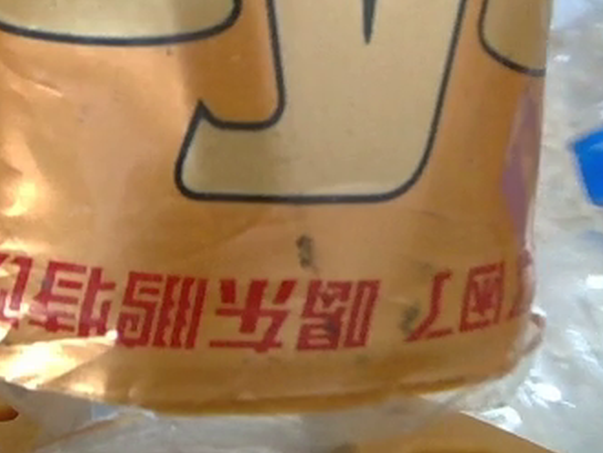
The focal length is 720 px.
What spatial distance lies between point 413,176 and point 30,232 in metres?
0.03

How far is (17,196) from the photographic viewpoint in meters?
0.06

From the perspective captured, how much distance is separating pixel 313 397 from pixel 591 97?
231 millimetres

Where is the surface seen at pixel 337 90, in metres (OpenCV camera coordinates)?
(0.003, -0.011, 0.058)

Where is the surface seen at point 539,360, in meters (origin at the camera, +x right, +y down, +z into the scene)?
(0.078, 0.044, 0.260)

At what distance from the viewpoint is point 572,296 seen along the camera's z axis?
0.846 feet

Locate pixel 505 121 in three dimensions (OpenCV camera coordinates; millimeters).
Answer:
(18, -10, 68)

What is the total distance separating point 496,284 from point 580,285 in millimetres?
200

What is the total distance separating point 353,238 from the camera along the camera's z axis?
62mm

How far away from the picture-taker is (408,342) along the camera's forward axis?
0.07 m

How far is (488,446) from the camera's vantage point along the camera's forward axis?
0.07 metres

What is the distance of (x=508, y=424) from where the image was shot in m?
0.26

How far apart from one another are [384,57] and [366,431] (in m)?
0.03

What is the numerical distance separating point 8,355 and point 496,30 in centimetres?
5.1

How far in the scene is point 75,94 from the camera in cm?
5.5

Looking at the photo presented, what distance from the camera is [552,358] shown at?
0.26 m

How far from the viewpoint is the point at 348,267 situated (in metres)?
0.06

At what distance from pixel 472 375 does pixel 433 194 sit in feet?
0.06
